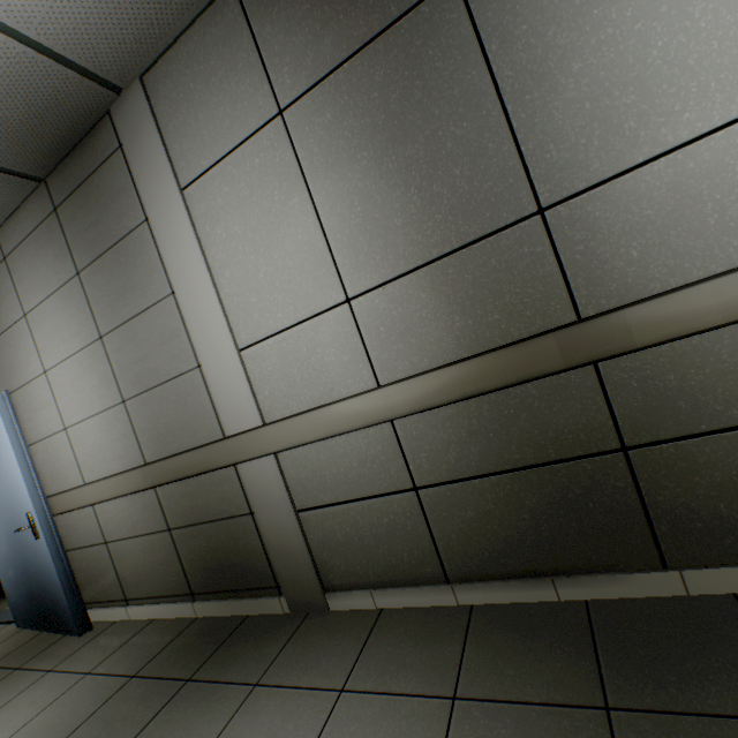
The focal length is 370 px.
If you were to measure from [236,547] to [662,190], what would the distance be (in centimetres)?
283

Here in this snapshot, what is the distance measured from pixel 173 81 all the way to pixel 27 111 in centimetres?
86

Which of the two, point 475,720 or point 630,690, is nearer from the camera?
point 630,690

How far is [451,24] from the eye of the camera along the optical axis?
1.50 m

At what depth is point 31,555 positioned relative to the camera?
10.2ft

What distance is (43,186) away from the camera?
2666 millimetres

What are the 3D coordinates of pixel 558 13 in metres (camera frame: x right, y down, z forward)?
(0.70, -1.31, 1.36)

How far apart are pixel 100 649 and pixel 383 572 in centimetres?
229

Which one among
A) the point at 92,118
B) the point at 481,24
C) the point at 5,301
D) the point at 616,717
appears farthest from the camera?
the point at 5,301

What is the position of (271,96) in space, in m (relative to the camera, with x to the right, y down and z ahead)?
(-0.49, -1.37, 1.86)

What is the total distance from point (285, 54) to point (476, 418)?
6.48 feet

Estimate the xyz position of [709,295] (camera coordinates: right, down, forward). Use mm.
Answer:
(1164, -250, 1261)

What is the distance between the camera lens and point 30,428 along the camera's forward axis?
10.5 ft

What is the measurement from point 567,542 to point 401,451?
0.82m

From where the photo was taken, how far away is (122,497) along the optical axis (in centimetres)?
281

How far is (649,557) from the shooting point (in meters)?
1.49

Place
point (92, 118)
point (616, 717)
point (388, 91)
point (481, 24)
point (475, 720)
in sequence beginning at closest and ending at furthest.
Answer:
point (616, 717) → point (475, 720) → point (481, 24) → point (388, 91) → point (92, 118)

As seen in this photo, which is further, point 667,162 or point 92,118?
point 92,118

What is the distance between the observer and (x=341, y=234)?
71.4 inches

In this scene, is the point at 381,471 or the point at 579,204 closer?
the point at 579,204

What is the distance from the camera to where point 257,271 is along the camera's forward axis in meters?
2.04

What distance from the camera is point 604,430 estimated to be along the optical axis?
1485mm

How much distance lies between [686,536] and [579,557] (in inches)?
15.6
